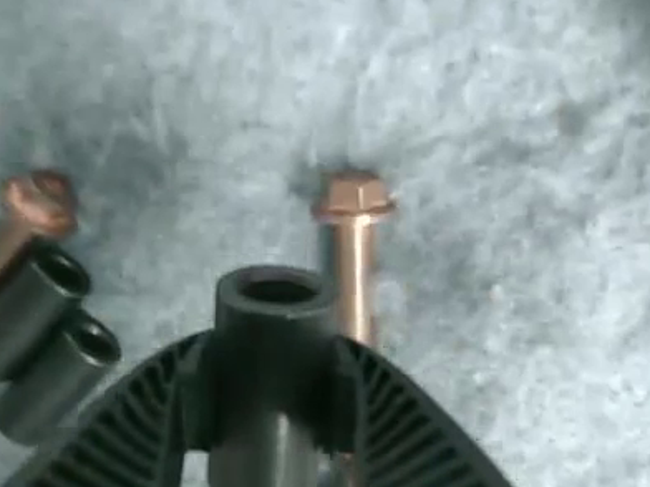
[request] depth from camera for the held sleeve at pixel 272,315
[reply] 0.111 m.
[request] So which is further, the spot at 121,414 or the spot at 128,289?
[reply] The spot at 128,289.
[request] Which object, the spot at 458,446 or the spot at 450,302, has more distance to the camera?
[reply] The spot at 450,302.
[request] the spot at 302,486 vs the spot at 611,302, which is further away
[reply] The spot at 611,302.
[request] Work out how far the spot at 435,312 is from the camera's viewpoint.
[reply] 0.183 m.
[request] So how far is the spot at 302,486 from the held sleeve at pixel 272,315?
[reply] 0.030 m.
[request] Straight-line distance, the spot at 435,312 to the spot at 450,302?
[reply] 0.004 m.
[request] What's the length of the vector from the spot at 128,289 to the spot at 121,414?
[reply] 0.098 m.
